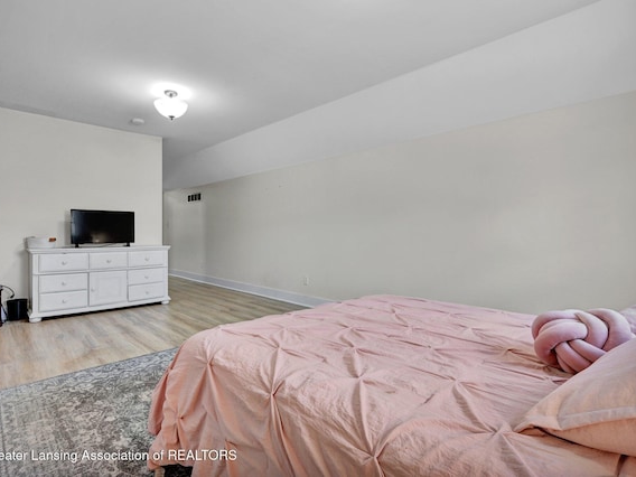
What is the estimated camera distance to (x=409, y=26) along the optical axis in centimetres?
256

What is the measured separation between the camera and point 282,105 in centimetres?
409

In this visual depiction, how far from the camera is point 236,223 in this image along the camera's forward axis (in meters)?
6.44

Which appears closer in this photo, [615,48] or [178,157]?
[615,48]

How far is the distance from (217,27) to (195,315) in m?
3.40

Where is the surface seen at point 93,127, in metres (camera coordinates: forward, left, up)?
(4.73, 3.29, 1.63)

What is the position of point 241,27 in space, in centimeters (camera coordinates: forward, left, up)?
(256, 60, 164)

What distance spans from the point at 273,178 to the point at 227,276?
2.28 meters

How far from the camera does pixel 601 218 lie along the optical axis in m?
2.78

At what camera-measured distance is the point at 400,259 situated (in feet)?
13.4

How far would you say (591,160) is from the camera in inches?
111

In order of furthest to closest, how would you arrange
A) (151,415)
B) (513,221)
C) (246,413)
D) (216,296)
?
(216,296)
(513,221)
(151,415)
(246,413)

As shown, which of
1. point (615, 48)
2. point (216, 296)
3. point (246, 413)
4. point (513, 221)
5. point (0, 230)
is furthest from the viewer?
point (216, 296)

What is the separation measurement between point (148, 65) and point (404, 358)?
3.39 m

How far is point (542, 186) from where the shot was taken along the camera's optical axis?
305 cm

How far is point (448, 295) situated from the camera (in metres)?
3.67

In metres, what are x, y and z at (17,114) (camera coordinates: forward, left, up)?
(4.13, 3.88, 1.59)

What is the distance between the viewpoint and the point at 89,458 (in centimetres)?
157

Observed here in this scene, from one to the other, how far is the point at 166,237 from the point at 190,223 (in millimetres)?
1356

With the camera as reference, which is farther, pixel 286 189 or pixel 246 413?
pixel 286 189

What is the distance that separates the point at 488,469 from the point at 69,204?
217 inches

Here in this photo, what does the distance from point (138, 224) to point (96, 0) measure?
11.7 feet

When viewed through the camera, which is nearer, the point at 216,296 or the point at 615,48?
the point at 615,48
